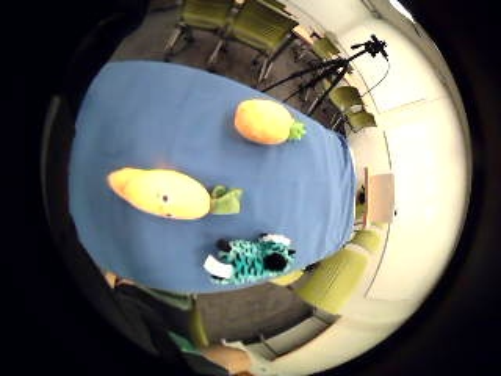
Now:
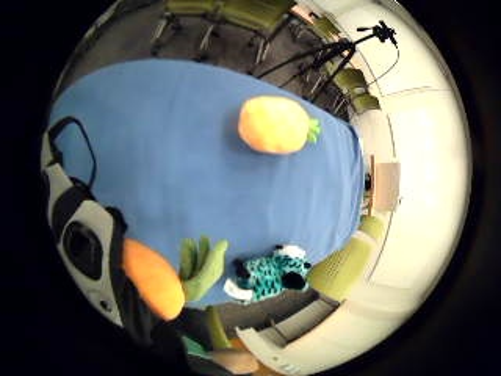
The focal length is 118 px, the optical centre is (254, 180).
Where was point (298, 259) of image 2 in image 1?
[282, 244]
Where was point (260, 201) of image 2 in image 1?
[249, 185]
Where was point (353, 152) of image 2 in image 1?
[342, 159]
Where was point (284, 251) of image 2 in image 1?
[268, 237]
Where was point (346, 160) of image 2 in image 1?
[335, 162]
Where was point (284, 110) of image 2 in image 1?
[269, 107]
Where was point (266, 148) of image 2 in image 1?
[253, 135]
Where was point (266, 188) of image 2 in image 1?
[255, 174]
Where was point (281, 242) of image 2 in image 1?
[266, 230]
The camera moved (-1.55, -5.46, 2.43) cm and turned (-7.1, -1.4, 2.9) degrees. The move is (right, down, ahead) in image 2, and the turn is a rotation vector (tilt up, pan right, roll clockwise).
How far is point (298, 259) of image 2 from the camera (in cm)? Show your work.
Match in image 1: (282, 244)
Lens distortion: too large to triangulate
Estimated depth ≈ 17.7 cm
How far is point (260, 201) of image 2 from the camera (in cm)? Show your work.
Match in image 1: (249, 185)
Lens distortion: small
Corrected for the turn = (249, 185) rotated by (7.1, 1.4, -2.9) degrees = (252, 171)
Shift in y = 171 - 201 = -30 px
Pixels from centre = 171 - 180 = -9 px
Depth = (focal length * move down - pixels from centre * move ahead) / shift = (118 * (-5.46) - (-9) * 2.43) / (-30) = (-644.28 - (-21.87)) / (-30) = -622.41 / (-30) = 20.7 cm
